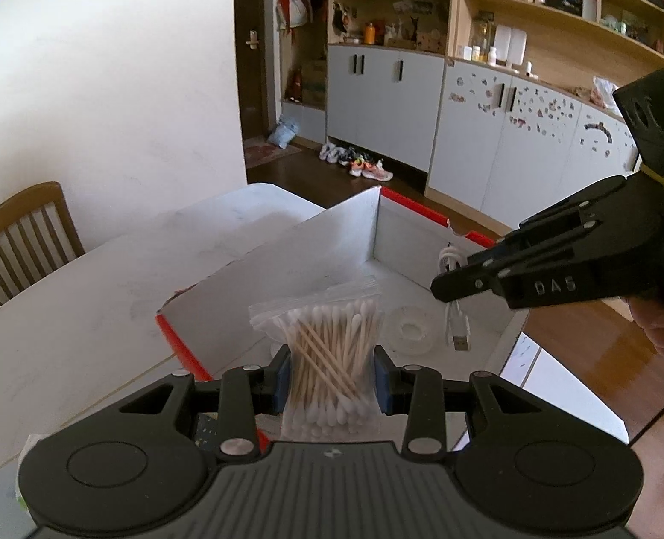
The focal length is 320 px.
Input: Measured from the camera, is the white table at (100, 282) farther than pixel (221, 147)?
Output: No.
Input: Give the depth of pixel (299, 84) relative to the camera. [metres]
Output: 2.390
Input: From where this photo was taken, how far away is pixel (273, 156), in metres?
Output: 2.577
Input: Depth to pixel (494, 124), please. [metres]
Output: 1.469
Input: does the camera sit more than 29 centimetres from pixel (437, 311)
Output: Yes.
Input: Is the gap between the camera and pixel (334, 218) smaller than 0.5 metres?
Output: Yes.
